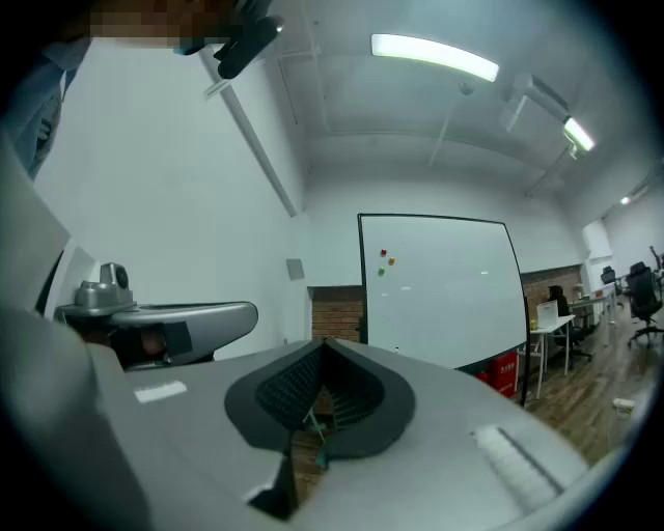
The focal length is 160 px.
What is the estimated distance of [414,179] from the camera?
1799 millimetres

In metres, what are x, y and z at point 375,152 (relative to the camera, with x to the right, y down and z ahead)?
(0.595, -1.472, 1.803)

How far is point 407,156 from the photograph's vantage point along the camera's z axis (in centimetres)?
178.4

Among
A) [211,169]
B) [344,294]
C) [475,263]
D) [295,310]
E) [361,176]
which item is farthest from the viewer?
[361,176]

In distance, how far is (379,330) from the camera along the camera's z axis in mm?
684

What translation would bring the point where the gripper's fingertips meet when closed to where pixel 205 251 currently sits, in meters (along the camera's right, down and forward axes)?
(-0.523, -0.103, 0.460)

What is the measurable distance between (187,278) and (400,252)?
3.206 ft

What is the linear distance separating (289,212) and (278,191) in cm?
28.9

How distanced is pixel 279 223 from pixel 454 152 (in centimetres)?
247.8

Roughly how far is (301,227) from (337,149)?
1.212 m

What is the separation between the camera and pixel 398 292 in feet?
2.400

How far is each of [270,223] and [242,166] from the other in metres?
0.462

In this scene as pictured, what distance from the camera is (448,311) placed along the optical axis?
0.685 m

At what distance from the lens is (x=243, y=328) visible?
111 millimetres

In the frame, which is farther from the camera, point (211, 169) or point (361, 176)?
point (361, 176)

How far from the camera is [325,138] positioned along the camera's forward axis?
163.7 cm

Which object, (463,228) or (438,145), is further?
(438,145)

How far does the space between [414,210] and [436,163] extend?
99.0 cm

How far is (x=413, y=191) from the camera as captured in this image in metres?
1.745

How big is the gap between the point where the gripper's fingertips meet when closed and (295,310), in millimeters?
1382

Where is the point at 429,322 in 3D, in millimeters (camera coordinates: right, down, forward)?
(488, 292, 678)

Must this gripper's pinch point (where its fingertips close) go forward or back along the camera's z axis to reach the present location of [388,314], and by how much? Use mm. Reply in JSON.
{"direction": "forward", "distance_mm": 596}

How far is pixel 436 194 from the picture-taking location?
170.1 centimetres

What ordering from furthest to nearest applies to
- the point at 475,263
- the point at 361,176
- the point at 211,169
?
the point at 361,176 → the point at 475,263 → the point at 211,169

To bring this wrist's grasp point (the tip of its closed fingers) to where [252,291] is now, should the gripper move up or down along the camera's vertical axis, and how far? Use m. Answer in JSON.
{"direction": "down", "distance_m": 0.122}

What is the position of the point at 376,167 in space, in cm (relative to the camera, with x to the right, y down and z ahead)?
(62.7, -131.8, 192.2)

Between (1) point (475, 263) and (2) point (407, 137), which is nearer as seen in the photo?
(1) point (475, 263)
